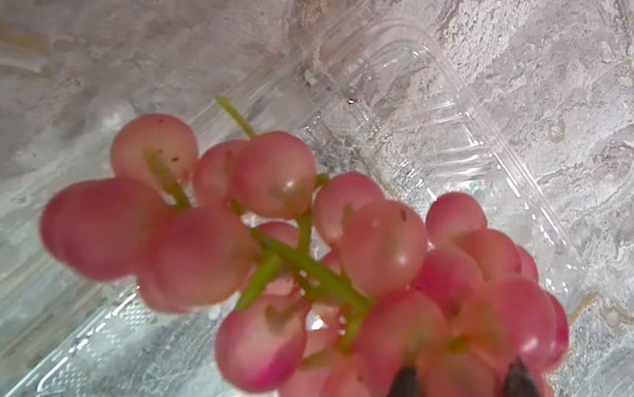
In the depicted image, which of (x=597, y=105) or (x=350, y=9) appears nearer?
(x=350, y=9)

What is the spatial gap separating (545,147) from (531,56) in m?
0.047

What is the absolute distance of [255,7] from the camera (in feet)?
0.673

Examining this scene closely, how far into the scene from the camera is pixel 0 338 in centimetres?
19.2

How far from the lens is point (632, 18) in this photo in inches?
10.77

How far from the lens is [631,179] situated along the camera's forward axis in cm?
28.0

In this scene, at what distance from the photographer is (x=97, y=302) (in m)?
0.199

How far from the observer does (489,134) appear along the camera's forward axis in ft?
0.798

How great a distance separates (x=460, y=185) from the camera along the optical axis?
0.240 meters

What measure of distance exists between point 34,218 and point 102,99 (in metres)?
0.039

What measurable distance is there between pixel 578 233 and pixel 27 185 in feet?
0.795

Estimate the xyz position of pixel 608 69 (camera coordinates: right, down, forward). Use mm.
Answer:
(172, -70, 269)

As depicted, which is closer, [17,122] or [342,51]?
[17,122]

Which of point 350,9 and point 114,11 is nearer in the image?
point 114,11

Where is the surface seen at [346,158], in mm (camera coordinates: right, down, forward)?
(13, -16, 221)

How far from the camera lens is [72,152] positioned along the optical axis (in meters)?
0.193

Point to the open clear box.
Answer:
[71,385]
